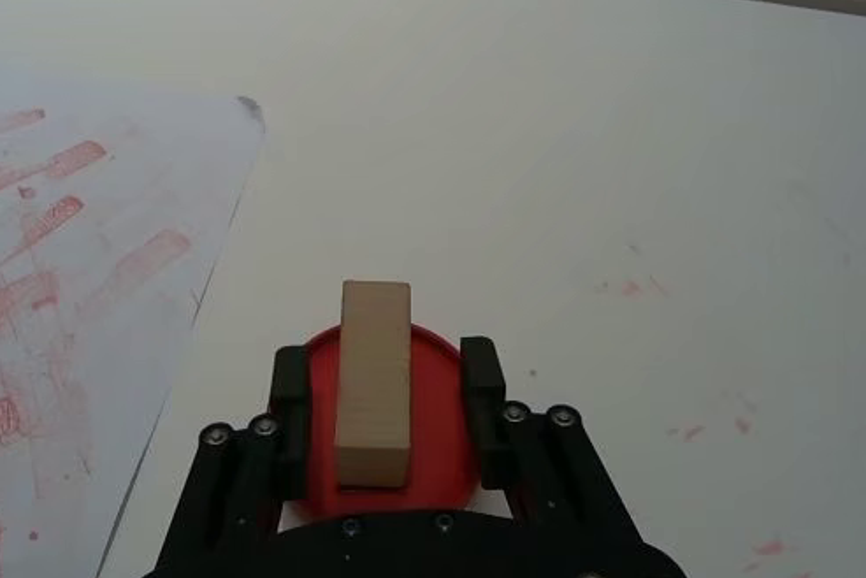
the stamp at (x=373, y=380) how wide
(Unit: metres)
Roughly 0.016 metres.
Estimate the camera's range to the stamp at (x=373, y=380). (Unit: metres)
About 0.158 metres from the camera.
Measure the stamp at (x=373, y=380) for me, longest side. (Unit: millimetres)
Maybe 47 millimetres.
